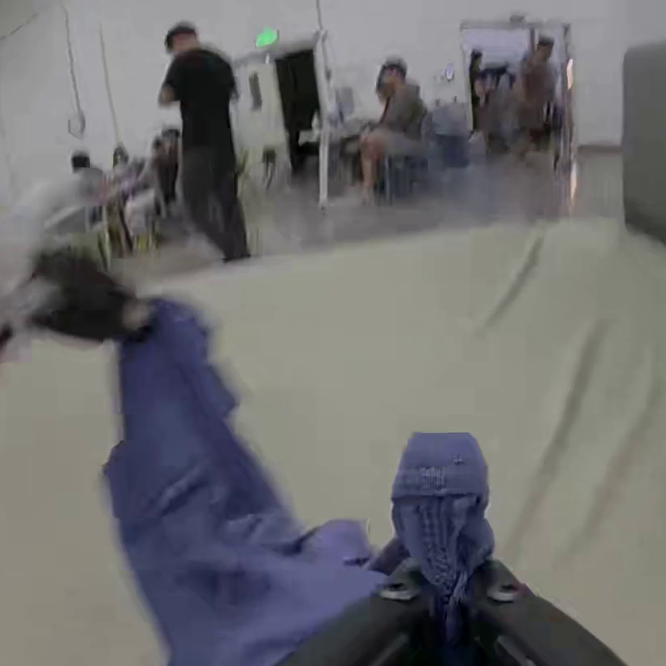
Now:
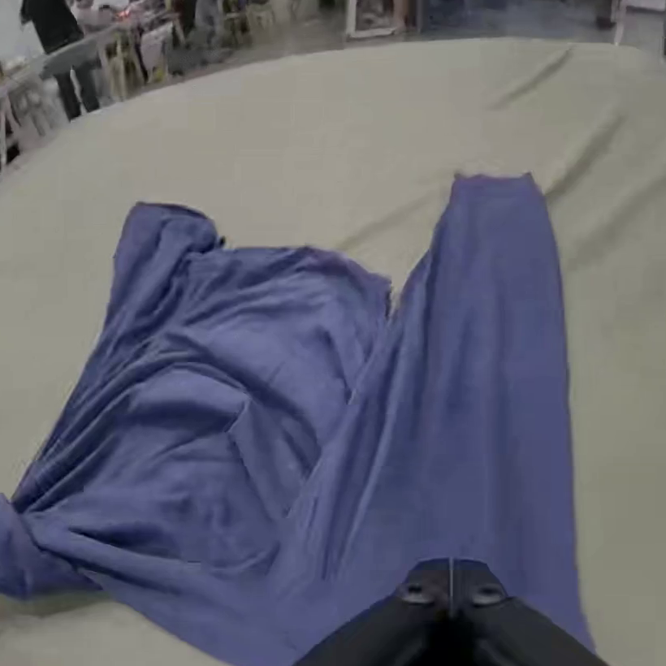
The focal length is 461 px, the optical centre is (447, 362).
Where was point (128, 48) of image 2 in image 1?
[113, 214]
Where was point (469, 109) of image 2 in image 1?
[456, 339]
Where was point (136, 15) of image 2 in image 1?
[120, 180]
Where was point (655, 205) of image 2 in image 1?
[647, 443]
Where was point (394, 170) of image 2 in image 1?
[396, 432]
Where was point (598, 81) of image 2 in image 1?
[573, 279]
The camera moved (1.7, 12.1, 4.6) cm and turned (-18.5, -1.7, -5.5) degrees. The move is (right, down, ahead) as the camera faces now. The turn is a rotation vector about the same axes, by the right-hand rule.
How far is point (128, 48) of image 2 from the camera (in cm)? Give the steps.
In image 1: (113, 214)
Lens distortion: too large to triangulate
Estimated depth ≈ 321.3 cm
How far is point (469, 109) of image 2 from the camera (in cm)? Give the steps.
In image 1: (456, 339)
Lens distortion: too large to triangulate
Estimated depth ≈ 63.2 cm
